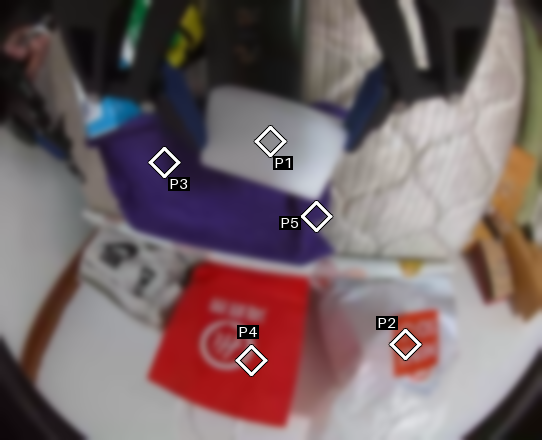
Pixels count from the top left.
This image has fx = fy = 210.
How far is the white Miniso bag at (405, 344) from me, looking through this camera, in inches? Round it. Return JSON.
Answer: {"answer_in": 7}
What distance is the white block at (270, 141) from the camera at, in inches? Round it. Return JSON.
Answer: {"answer_in": 4}
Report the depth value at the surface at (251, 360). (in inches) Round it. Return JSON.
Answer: {"answer_in": 10}
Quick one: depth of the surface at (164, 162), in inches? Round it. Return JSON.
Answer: {"answer_in": 11}
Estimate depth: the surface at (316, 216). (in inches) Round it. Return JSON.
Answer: {"answer_in": 9}
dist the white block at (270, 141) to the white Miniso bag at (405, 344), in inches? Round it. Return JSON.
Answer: {"answer_in": 11}
